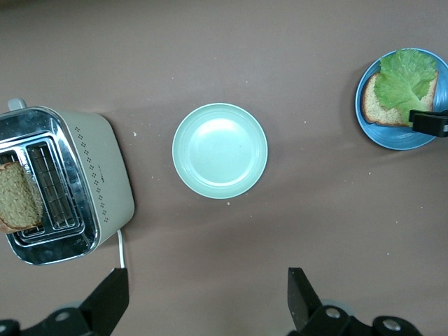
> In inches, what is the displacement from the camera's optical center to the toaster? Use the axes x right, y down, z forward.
[-8.7, 0.3, 18.9]
